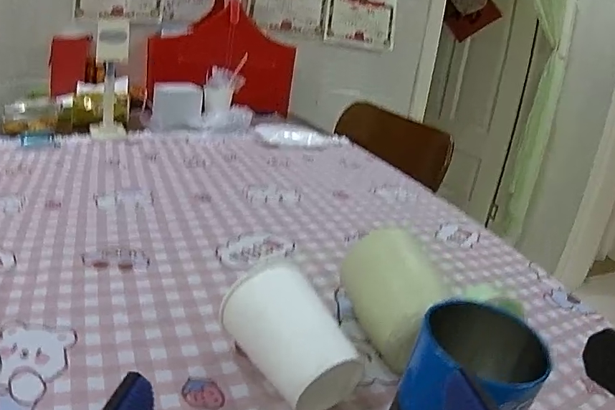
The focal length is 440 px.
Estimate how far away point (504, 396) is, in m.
0.159
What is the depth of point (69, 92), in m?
0.998
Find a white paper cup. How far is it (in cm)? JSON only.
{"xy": [275, 315], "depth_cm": 27.7}
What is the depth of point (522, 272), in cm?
52.5
